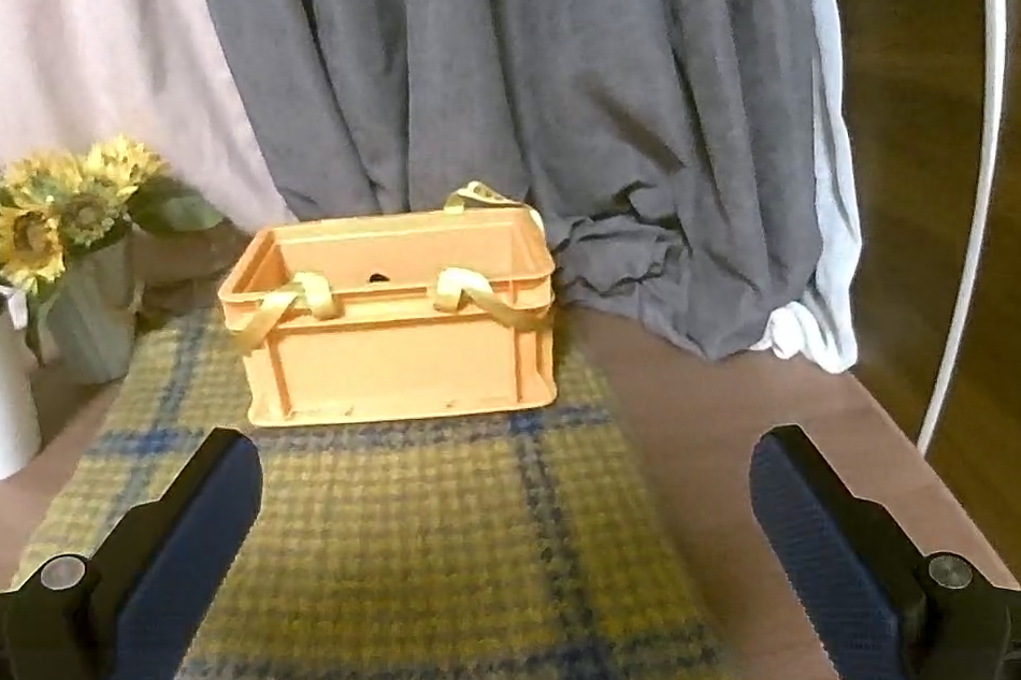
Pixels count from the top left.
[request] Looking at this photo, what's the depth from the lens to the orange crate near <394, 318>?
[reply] 54.6 centimeters
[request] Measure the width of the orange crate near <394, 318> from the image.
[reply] 28.0 centimeters
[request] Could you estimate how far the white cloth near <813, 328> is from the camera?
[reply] 65.1 centimeters
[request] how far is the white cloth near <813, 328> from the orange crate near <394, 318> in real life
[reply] 43.5 centimeters
